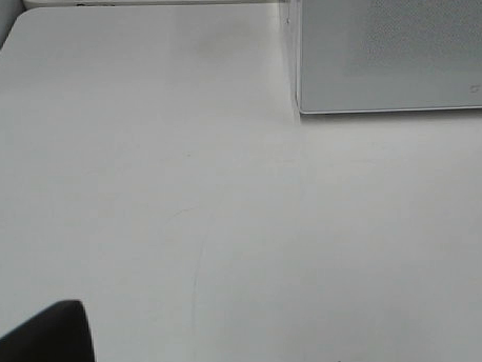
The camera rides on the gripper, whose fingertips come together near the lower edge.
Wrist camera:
Does aligning the hand with the microwave at 467,45 involve moving right?
yes

what's the forward distance to the microwave at 467,45 from the fingertips along the gripper's axis
Answer in a sentence.
Along the gripper's pointing direction, the microwave at 467,45 lies ahead of the fingertips by 0.414 m.

